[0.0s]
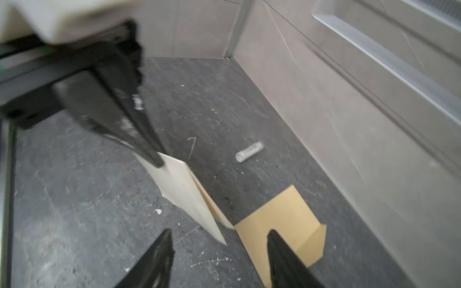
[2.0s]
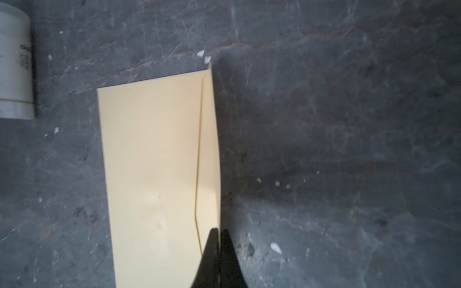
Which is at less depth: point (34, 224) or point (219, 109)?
Point (219, 109)
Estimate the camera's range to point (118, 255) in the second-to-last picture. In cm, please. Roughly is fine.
~26 centimeters
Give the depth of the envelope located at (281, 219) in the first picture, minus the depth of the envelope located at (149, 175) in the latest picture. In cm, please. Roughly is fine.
25 centimeters
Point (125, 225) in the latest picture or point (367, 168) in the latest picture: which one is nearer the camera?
Point (367, 168) in the latest picture
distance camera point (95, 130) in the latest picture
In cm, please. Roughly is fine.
~16 centimeters
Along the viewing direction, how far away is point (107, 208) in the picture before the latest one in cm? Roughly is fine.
~29 centimeters
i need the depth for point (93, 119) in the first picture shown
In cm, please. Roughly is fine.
~11 centimeters
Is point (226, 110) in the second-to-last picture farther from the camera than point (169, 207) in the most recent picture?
Yep
